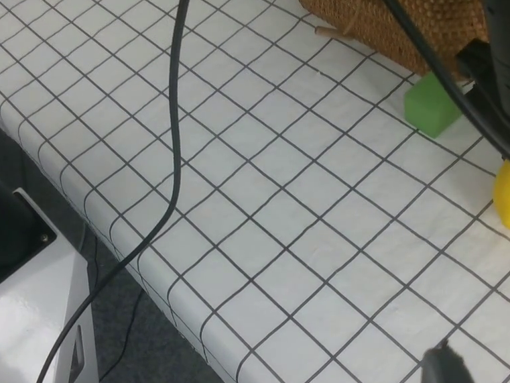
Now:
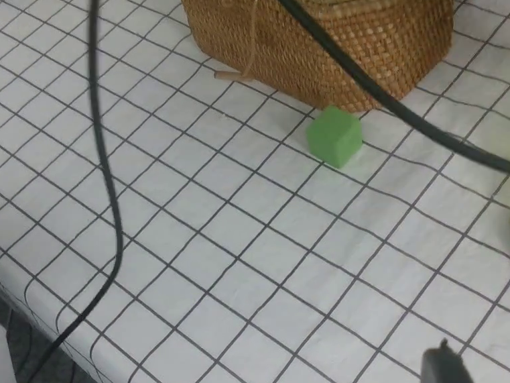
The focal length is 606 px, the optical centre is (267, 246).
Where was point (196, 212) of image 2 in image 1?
[282, 168]
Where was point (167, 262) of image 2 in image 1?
[249, 214]
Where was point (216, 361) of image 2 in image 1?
[289, 317]
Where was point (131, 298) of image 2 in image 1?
[211, 245]
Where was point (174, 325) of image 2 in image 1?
[251, 277]
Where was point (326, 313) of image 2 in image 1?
[405, 283]
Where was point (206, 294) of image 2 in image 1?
[285, 250]
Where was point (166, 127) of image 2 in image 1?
[259, 80]
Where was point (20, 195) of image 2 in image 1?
[112, 135]
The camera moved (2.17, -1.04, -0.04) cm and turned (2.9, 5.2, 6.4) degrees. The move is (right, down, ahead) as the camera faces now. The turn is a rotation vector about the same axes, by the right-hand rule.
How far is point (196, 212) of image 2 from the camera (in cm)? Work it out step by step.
Same point in image 1: (282, 168)
Lens distortion: small
Corrected for the turn = (282, 168) rotated by (-2.9, -5.2, -6.4) degrees = (220, 201)
Shift in x = 220 - 196 = 24 px
Pixels from centre = 220 - 267 = -47 px
Depth = (focal length * move right - pixels from centre * move ahead) / shift = (606 * 2.17 - (-47) * (-0.04)) / 24 = (1315.02 - 1.88) / 24 = 1313.14 / 24 = 54.7 cm
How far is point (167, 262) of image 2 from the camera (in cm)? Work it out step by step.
Same point in image 1: (249, 214)
Lens distortion: small
Corrected for the turn = (249, 214) rotated by (-2.9, -5.2, -6.4) degrees = (192, 250)
Shift in x = 192 - 167 = 25 px
Pixels from centre = 192 - 267 = -75 px
Depth = (focal length * move right - pixels from centre * move ahead) / shift = (606 * 2.17 - (-75) * (-0.04)) / 25 = (1315.02 - 3) / 25 = 1312.02 / 25 = 52.5 cm
